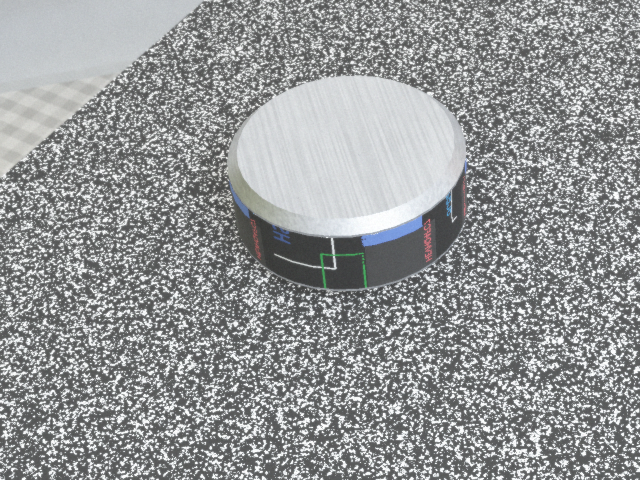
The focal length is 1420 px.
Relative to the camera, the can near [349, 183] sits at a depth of 19.1 inches.
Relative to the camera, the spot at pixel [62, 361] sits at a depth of 19.1 inches.
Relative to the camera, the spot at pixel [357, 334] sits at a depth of 19.0 inches.
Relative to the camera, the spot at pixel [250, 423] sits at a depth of 18.0 inches.
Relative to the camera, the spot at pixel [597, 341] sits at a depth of 18.5 inches.
